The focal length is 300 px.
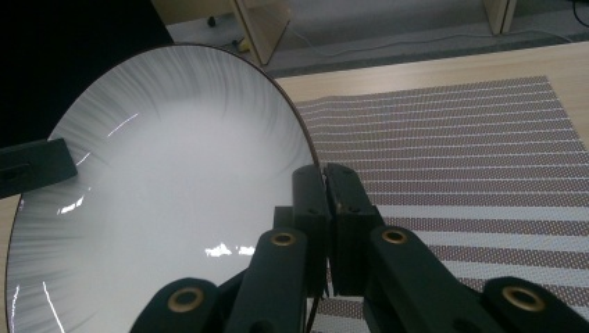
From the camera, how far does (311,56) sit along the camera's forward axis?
1.73m

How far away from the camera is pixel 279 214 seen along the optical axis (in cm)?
8.6

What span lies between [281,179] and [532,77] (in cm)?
30.1

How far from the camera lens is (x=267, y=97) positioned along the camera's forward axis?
0.16 m

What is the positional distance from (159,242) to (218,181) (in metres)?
0.05

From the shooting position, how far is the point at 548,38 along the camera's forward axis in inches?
50.78

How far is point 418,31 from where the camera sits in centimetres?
159.7

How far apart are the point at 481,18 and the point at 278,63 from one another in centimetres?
107.9

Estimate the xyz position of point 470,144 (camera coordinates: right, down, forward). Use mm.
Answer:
(158, -19, 270)

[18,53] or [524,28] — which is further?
[524,28]

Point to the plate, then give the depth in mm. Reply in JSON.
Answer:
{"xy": [172, 188], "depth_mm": 180}

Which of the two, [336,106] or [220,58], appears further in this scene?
[336,106]

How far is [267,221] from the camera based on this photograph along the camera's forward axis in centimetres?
15.9

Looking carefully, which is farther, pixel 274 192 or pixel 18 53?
pixel 18 53

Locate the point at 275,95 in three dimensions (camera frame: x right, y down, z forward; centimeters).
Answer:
(-0.9, -3.7, 15.5)

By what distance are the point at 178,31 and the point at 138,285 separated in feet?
8.71

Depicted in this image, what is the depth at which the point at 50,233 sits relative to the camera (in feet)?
0.59

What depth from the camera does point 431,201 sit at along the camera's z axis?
0.806ft
